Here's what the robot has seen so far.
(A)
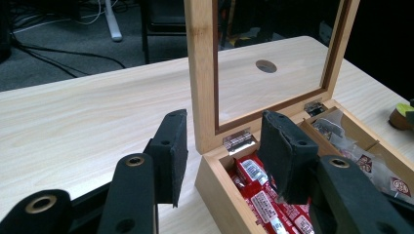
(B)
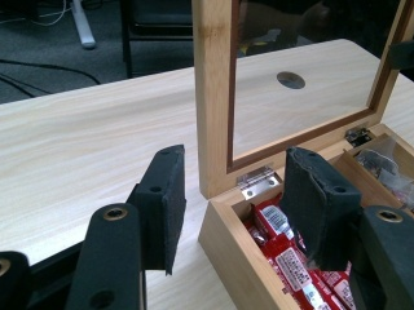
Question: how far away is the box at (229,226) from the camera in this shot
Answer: around 202 mm

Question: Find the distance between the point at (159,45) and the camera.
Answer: around 1661 mm

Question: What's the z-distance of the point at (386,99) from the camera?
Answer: around 294 mm

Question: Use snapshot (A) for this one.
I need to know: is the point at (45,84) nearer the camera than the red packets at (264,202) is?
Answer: no

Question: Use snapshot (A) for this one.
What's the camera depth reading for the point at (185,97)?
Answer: around 379 mm

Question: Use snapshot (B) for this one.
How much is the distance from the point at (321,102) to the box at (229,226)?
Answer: around 142 mm

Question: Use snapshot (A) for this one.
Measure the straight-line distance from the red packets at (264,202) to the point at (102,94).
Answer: around 299 mm

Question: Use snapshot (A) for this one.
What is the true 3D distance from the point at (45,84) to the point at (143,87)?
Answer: around 155 mm

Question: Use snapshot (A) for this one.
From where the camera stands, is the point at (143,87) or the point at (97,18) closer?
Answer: the point at (143,87)

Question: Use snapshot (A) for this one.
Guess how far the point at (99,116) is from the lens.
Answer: around 321 mm

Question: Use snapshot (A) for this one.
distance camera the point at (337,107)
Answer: around 307 mm

